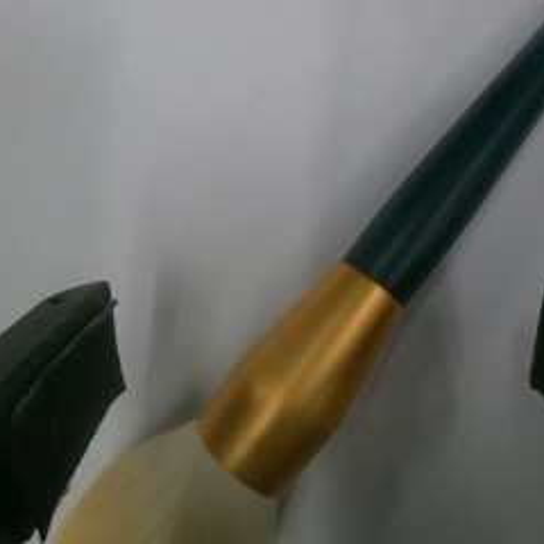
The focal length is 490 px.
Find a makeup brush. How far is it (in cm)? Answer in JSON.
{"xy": [191, 488], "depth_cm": 9.2}
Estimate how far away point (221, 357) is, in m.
0.12
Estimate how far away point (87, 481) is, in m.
0.12
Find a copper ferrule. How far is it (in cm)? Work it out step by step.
Location: (275, 411)
Endpoints: (231, 470), (372, 281)
Span in pixels = sqrt((372 - 231)^2 + (470 - 281)^2) = 236 px
Physical span ≈ 4.6 cm
Depth = focal length * physical span / span in pixels = 490 * 4.6 / 236 = 9.6 cm
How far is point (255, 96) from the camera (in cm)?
12.1
